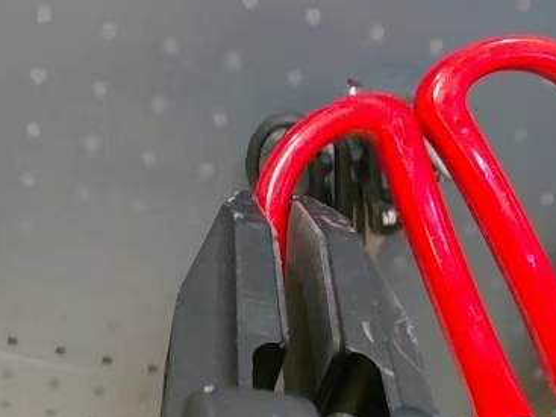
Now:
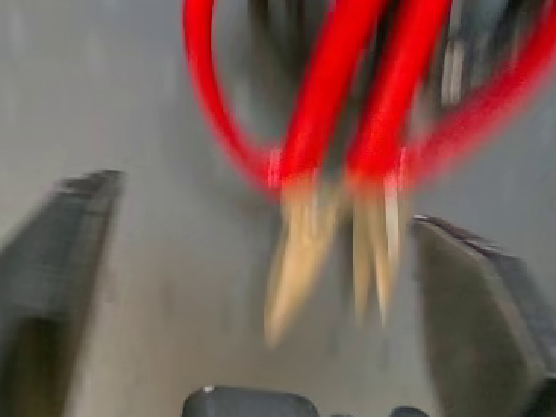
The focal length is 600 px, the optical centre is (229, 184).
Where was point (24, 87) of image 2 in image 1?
[99, 227]
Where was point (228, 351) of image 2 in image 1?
hidden
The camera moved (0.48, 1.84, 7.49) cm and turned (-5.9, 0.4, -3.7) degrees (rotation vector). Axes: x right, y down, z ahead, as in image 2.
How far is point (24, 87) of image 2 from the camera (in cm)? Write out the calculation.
Same point in image 1: (99, 227)
Lens distortion: small
With the camera's turn undone = (99, 227) rotated by (5.9, -0.4, 3.7) degrees = (94, 157)
Disparity in x = 94 - 24 = 70 px
Pixels from centre = 94 - 229 = -135 px
Depth = (focal length · move right - pixels from centre · move ahead) / disparity = (600 · 0.48 - (-135) · 7.49) / 70 = (288 - (-1011.15)) / 70 = 1299.15 / 70 = 18.6 cm
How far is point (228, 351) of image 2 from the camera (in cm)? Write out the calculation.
Same point in image 1: hidden, so can't triangulate
Estimated depth ≈ 25.7 cm
